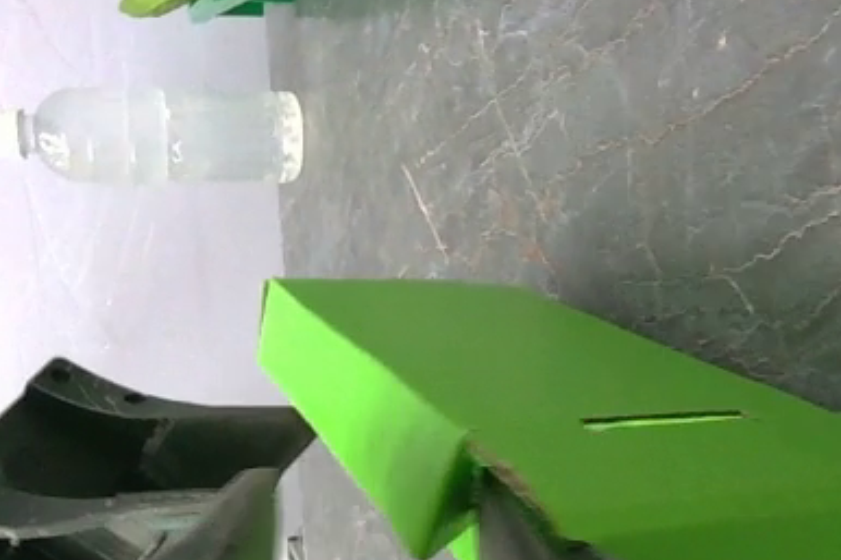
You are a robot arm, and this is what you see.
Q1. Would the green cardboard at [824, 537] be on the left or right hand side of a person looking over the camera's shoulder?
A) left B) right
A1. B

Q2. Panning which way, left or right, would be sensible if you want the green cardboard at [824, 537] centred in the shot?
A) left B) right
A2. B

